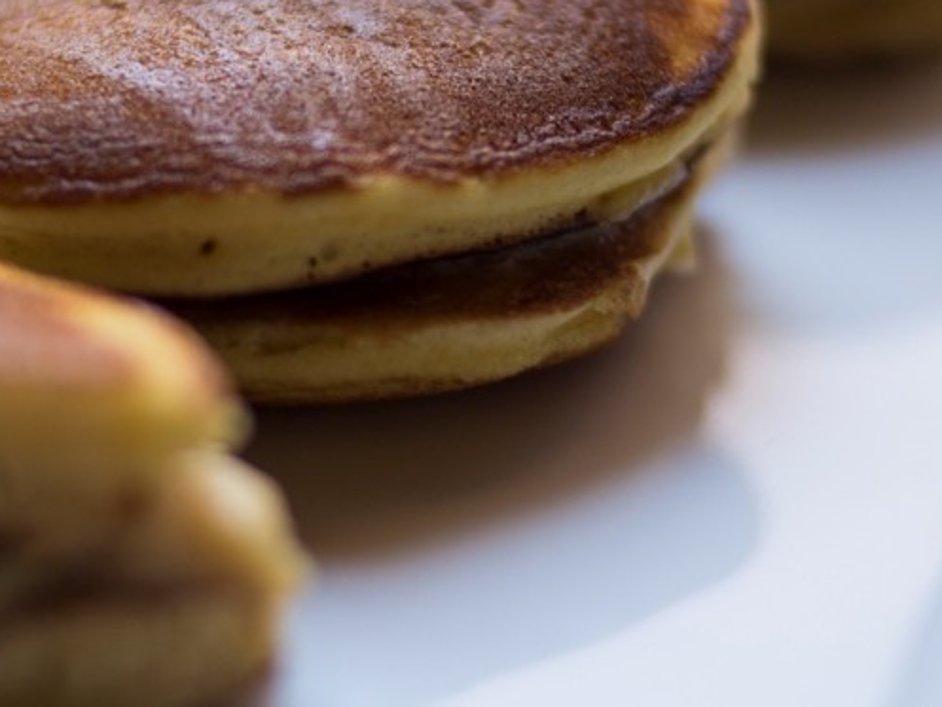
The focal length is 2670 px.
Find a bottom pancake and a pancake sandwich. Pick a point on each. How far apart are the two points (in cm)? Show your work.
Bottom pancake: at (455, 311), depth ~ 25.0 cm
Pancake sandwich: at (289, 80), depth ~ 25.1 cm
Offset in the image plane ~ 2.7 cm
Depth offset = 25.1 - 25.0 = 0.1 cm
Straight-line distance = sqrt(offset in the image plane**2 + depth offset**2) = sqrt(2.7**2 + 0.1**2) = 2.7 cm
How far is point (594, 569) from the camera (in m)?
0.240
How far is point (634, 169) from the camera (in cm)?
25.7
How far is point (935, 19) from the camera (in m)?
0.341
